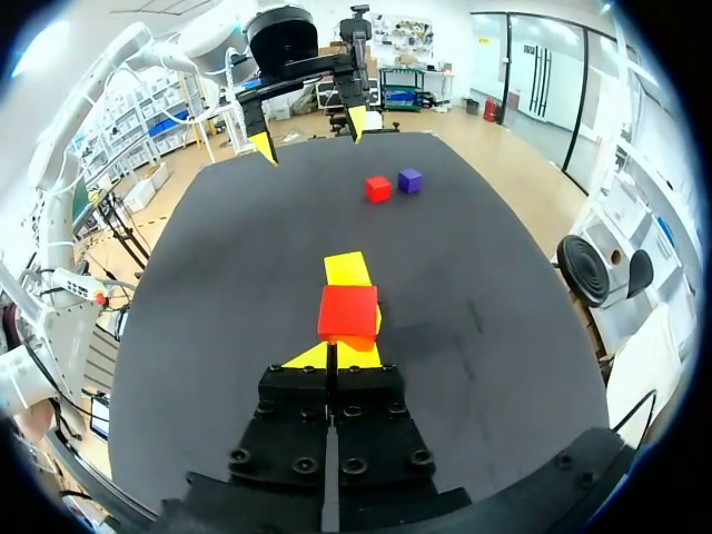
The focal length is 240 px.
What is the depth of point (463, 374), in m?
0.19
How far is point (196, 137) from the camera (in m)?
3.10
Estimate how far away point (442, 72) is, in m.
3.01
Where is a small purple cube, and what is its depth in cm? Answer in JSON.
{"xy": [408, 177], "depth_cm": 36.4}
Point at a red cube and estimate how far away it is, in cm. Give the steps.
Position in the image: (349, 306)
Endpoints: (319, 313), (376, 313)
Span in the image = 376 − 319 = 57 px
Physical span ≈ 3.0 cm
Depth = focal length × physical span / span in the image = 240 × 3.0 / 57 = 12.6 cm
